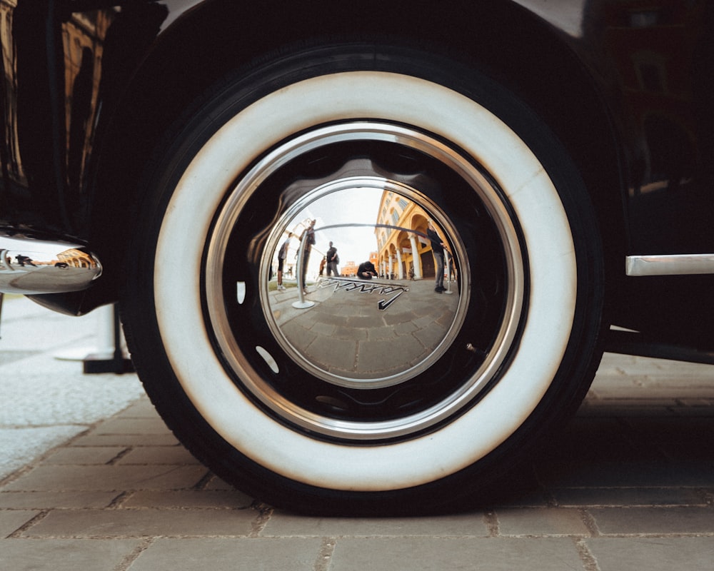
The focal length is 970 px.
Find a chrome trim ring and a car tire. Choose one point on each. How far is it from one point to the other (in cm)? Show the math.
Chrome trim ring: at (287, 344), depth ≈ 132.0 cm
Car tire: at (407, 373), depth ≈ 131.1 cm
Offset in the image plane ≈ 16.7 cm
Depth offset = 132.0 - 131.1 = 0.9 cm
Straight-line distance = √(offset in the image plane² + depth offset²) = √(16.7² + 0.9²) = 16.7 cm
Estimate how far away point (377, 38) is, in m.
1.271
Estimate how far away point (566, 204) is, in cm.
126.7
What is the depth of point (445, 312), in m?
1.310
